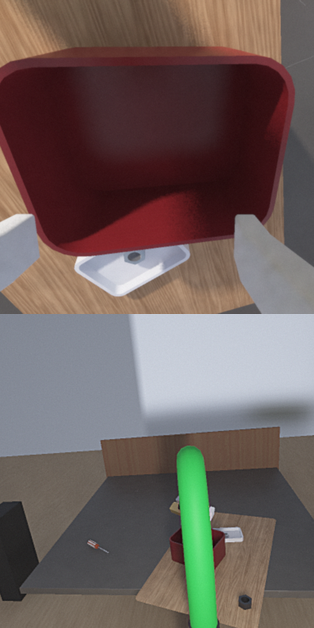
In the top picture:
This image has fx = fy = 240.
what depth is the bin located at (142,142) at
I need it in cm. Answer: Estimated at 25.7 centimeters.
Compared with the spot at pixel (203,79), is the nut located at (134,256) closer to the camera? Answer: No
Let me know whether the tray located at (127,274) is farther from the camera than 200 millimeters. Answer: Yes
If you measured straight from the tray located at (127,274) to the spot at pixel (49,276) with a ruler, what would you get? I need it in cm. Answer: Close to 10.1 centimeters.
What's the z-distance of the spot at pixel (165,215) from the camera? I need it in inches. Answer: Around 9.4 inches.
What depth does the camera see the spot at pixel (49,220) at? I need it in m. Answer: Approximately 0.208 meters.
